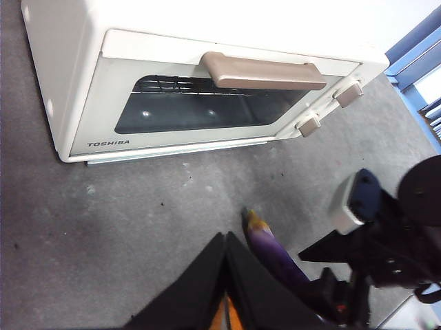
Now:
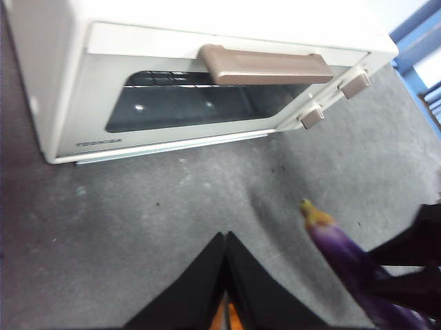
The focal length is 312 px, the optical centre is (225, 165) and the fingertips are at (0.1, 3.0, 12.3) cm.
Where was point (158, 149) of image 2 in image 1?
[163, 152]
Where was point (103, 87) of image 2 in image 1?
[115, 89]
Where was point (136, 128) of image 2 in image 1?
[143, 131]
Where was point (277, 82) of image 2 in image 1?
[274, 87]
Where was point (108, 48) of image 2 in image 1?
[121, 53]
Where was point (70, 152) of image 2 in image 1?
[82, 151]
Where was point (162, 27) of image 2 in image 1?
[169, 35]
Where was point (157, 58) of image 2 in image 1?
[164, 63]
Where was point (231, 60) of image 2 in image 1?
[231, 66]
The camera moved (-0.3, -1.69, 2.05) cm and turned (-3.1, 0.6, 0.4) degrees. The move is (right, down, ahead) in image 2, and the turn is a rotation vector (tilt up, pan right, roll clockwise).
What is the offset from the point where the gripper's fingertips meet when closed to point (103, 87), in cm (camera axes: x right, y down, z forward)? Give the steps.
In image 1: (115, 89)
Lens distortion: small
With the camera's turn undone = (115, 89) rotated by (3.1, -0.6, -0.4) degrees = (109, 71)
Shift in y = 71 - 87 = -16 px
Pixels from centre = 71 - 165 = -94 px
Depth = (focal length × move down - pixels from centre × move ahead) / shift = (312 × (-1.69) - (-94) × 2.05) / (-16) = (-527.28 - (-192.7)) / (-16) = -334.58 / (-16) = 20.9 cm
Right of the camera = (x - centre x) × depth / focal length = (103 - 225) × 20.9 / 312 = -8.2 cm
Down from the camera = (y - centre y) × depth / focal length = (87 - 165) × 20.9 / 312 = -5.2 cm
From the fingertips = (right, down, depth) - fingertips = (-8.2, -5.2, 20.9) - (0.1, 3.0, 12.3) = (-8.3, -8.2, 8.6) cm
Between the fingers? no
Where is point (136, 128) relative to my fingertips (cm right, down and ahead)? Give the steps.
In image 1: (143, 131)
Lens distortion: small
With the camera's turn undone = (143, 131) rotated by (3.1, -0.6, -0.4) degrees = (139, 114)
Shift in y = 114 - 128 = -14 px
Pixels from centre = 114 - 165 = -51 px
Depth = (focal length × move down - pixels from centre × move ahead) / shift = (312 × (-1.69) - (-51) × 2.05) / (-14) = (-527.28 - (-104.55)) / (-14) = -422.73 / (-14) = 30.2 cm
Right of the camera = (x - centre x) × depth / focal length = (136 - 225) × 30.2 / 312 = -8.6 cm
Down from the camera = (y - centre y) × depth / focal length = (128 - 165) × 30.2 / 312 = -3.6 cm
From the fingertips = (right, down, depth) - fingertips = (-8.6, -3.6, 30.2) - (0.1, 3.0, 12.3) = (-8.7, -6.6, 17.9) cm
Between the fingers? no
